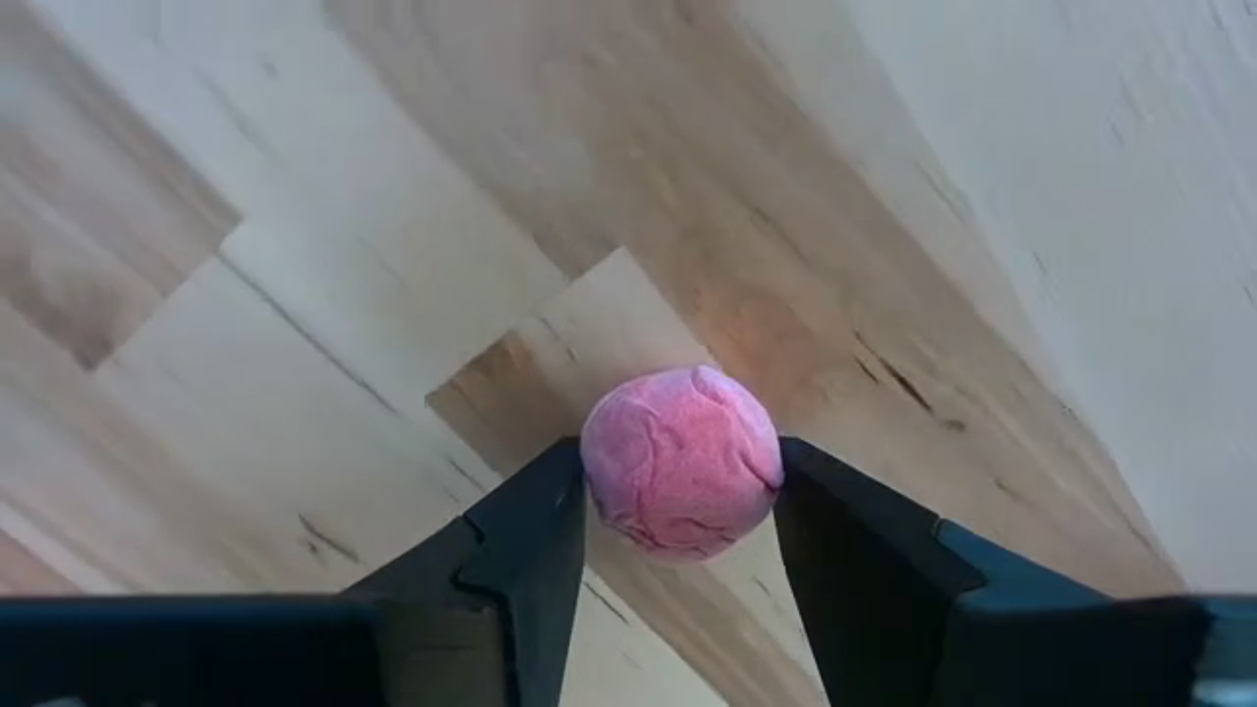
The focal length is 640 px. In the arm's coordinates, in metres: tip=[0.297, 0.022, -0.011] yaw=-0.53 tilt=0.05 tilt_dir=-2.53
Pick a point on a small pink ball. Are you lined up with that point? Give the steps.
Small pink ball: pixel (682, 456)
Spot straight below the gripper: (692, 470)
Error right in the picture ≈ -0.002 m
Error up in the picture ≈ 0.010 m
Picture right, in the arm's axes = (cos(yaw), sin(yaw)) = (cos(-0.53), sin(-0.53)) = (0.863, -0.506)
Picture up, in the arm's axes = (-sin(yaw), cos(yaw)) = (0.506, 0.863)
Move = error right * picture right + error up * picture up = -0.002 * (0.863, -0.506) + 0.010 * (0.506, 0.863) = (0.003, 0.010) m
Target = tip + move = (0.297, 0.022) + (0.003, 0.010) = (0.300, 0.032) m
Distance to move = sqrt(0.003^2 + 0.010^2) = 0.010 m
Lined up (within 0.02 m)? 0.010 < 0.02, so yes
